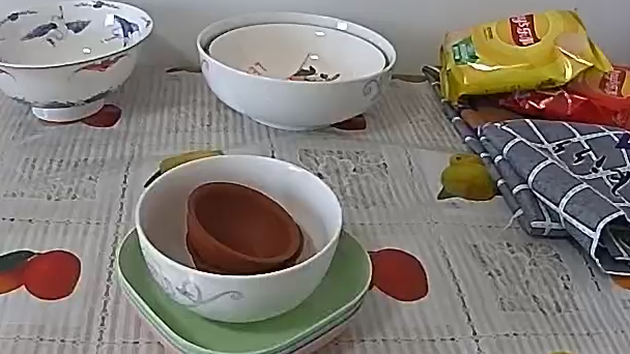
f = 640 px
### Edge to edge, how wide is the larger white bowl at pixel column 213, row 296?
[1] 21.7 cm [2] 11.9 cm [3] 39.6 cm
[2]

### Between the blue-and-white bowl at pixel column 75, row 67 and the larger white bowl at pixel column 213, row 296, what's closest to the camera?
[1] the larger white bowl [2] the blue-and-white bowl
[1]

